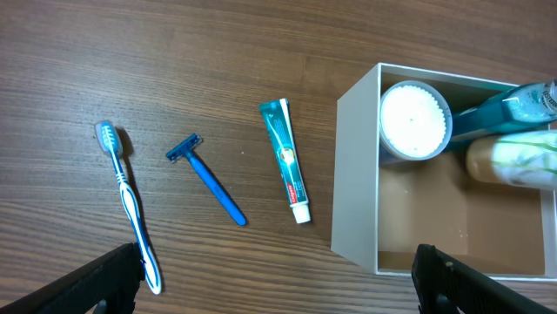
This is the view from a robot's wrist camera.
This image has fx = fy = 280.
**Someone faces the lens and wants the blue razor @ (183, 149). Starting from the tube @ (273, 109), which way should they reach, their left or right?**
right

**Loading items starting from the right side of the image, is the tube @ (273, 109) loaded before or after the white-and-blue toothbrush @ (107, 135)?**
before

